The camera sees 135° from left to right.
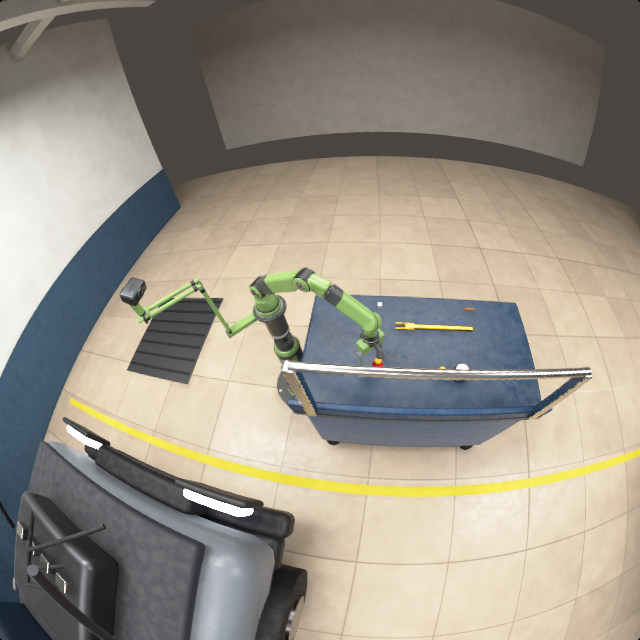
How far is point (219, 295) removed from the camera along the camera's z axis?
2802 millimetres

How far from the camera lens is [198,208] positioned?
4.336m

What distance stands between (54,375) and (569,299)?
242.72 inches

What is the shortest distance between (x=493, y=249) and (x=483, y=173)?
8.305 feet

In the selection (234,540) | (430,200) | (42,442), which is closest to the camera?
(234,540)

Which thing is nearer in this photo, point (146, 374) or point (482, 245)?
point (146, 374)

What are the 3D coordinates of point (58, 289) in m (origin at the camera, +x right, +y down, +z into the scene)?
(-3.286, -0.383, 2.277)

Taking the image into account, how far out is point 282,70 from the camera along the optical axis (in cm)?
477.7

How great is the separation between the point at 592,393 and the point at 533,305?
1.076m

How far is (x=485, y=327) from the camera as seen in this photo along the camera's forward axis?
1154 millimetres

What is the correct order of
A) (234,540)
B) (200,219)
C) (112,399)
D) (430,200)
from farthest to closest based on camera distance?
(200,219) > (430,200) > (112,399) > (234,540)

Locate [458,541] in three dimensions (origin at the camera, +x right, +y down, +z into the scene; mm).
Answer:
(892, 1426, 1176)

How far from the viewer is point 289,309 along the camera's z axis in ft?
8.317

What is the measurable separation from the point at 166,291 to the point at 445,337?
3.140 metres

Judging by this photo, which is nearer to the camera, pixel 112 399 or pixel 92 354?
pixel 112 399

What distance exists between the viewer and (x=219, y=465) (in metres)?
1.718

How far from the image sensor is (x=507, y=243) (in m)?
2.720

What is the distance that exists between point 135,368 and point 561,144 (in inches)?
420.99

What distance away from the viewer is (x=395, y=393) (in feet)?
3.425

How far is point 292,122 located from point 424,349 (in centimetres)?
744.9

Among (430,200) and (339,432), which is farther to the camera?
(430,200)

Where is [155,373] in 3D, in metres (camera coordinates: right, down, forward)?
(-1.597, 0.520, 2.275)

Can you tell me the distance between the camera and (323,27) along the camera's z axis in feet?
12.189
